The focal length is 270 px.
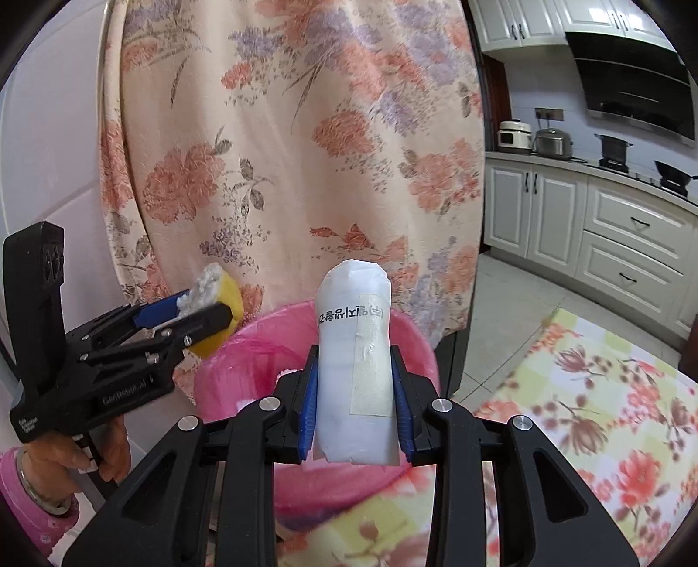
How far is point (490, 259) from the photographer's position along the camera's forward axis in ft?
5.99

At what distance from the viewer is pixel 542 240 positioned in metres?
1.37

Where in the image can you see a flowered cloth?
(611,415)

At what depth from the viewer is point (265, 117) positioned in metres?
0.29

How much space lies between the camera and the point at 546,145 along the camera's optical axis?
1210mm

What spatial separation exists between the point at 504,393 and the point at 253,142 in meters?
0.43

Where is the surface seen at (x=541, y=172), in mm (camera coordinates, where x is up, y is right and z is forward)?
(692, 1133, 1191)

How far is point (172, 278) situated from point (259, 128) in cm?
22.6

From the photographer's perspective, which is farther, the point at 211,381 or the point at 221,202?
the point at 221,202

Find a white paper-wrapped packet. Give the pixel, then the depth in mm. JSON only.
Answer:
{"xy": [354, 371], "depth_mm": 93}

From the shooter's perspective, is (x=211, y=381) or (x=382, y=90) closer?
(x=211, y=381)

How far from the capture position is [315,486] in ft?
0.48

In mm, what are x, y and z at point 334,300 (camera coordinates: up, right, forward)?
(-5, -7, 115)

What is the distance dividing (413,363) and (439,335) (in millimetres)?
377

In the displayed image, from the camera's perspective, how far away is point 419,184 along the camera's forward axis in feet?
1.42

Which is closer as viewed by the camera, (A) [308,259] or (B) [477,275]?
(A) [308,259]

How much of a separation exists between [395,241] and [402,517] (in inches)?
14.21

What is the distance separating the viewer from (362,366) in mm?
94

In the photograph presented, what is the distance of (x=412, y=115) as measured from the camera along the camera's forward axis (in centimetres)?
37.2
